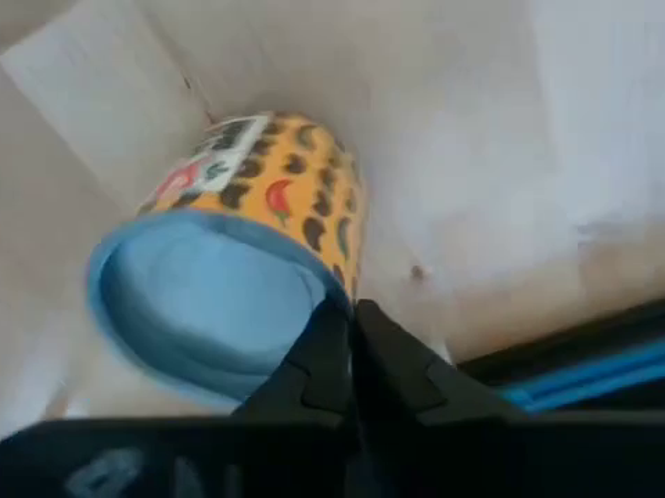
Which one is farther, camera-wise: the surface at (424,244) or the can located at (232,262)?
the surface at (424,244)
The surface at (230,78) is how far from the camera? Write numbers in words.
thirteen centimetres
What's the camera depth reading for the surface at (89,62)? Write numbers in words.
twelve centimetres
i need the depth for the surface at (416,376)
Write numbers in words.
seven centimetres
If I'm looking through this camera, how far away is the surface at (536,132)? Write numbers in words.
fourteen centimetres
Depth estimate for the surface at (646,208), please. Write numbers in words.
sixteen centimetres
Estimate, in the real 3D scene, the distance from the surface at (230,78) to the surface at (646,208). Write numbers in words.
fifteen centimetres
